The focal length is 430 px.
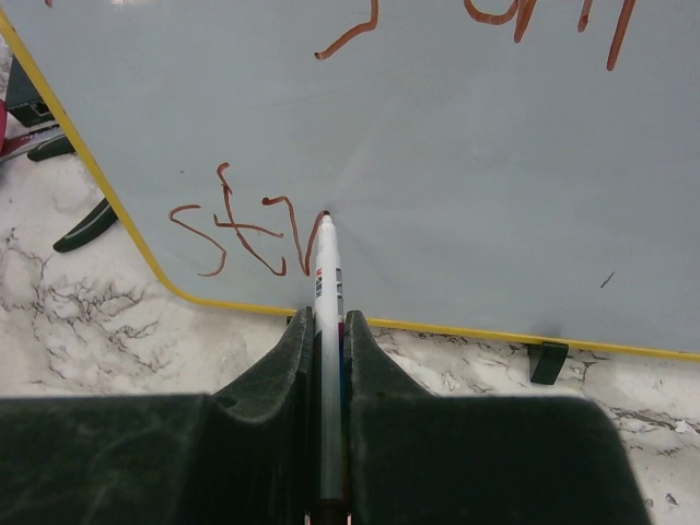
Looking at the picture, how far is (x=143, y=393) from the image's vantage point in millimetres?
272

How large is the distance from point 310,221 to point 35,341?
0.238m

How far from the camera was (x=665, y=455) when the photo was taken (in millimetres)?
220

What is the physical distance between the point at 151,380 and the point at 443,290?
0.195 m

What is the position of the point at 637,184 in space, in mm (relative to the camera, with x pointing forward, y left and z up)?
(155, -104, 30)

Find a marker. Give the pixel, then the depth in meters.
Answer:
(326, 273), 0.157 meters

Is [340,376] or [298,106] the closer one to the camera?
[340,376]

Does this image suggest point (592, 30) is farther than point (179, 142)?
No

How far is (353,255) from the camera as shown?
215mm

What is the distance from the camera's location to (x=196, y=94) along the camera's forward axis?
16.3 cm

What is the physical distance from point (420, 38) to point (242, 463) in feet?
0.426

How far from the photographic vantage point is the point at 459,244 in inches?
7.68

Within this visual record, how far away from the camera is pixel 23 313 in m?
0.311

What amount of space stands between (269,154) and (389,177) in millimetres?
51

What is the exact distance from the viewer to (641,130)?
14.0 centimetres

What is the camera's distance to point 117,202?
0.714 feet

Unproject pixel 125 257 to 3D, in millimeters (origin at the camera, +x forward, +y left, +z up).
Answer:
(322, 172, 6)
